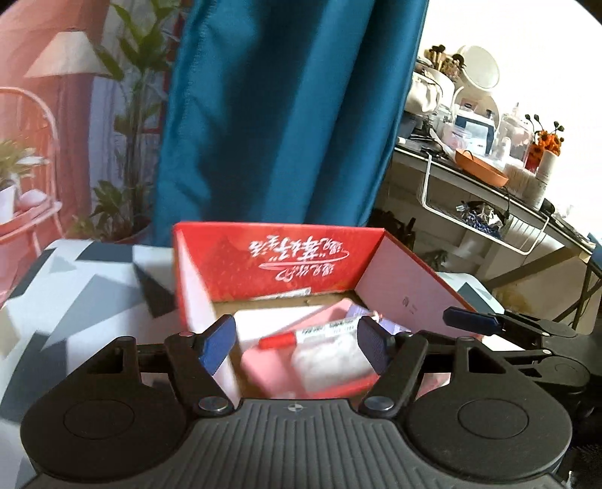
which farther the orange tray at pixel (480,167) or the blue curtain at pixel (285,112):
the orange tray
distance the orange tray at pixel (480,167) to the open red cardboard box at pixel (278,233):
18.6 in
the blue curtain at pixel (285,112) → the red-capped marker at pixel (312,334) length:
10.9 in
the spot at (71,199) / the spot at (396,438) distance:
35.4 in
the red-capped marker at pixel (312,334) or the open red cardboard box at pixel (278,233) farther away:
the open red cardboard box
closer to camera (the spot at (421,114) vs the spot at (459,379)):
the spot at (459,379)
